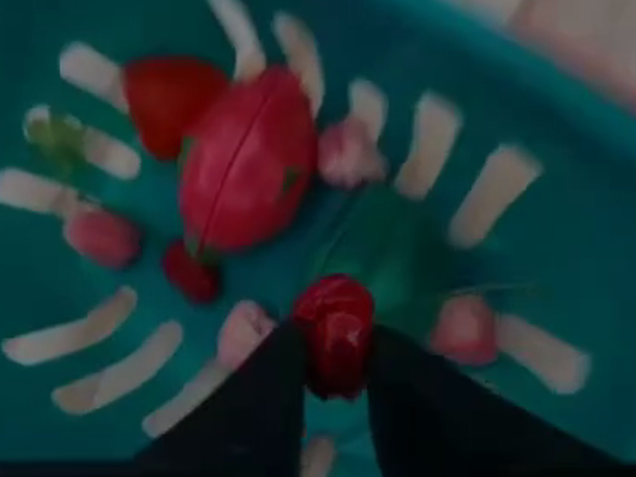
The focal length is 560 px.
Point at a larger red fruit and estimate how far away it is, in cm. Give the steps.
Position in the image: (174, 86)
Opposite edges: (137, 131), (190, 57)
Apparent size = sqrt((190 - 137)**2 + (131 - 57)**2) = 91 px
True size ~ 3.5 cm
Depth = focal length * true size / apparent size = 560 * 3.5 / 91 = 21.5 cm
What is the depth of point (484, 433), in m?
0.064
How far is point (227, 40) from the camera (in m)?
0.213
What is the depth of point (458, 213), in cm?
21.3
